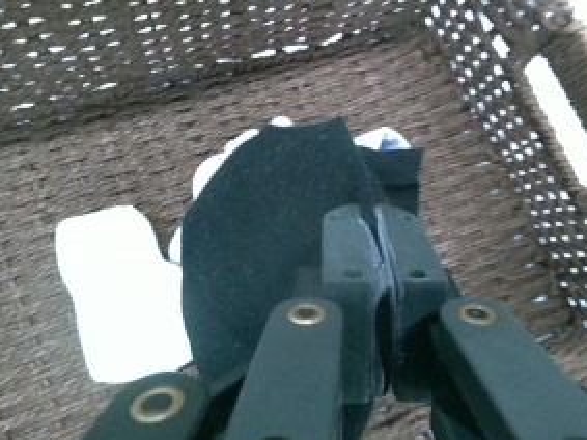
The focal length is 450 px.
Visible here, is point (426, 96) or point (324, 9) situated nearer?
point (324, 9)

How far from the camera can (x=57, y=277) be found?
0.27 meters

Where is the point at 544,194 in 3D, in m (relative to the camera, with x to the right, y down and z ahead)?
(0.159, -0.016, 0.274)

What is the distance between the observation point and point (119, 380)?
0.25 metres

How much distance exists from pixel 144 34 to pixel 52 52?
47 millimetres

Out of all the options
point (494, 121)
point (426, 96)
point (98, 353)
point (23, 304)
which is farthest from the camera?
point (426, 96)

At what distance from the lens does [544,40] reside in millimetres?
226

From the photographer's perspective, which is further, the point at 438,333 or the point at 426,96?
the point at 426,96

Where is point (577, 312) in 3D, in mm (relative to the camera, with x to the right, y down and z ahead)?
(186, 61, 282)

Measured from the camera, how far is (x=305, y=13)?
10.95 inches

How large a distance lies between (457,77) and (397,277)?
278mm

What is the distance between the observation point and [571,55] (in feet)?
0.70

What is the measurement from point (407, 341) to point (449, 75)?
289 mm

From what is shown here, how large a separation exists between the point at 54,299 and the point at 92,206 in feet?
0.19

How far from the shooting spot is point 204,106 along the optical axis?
30.4cm

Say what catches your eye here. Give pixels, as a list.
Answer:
- black cloth [272,237]

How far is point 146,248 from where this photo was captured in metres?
0.25

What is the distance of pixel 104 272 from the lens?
233mm
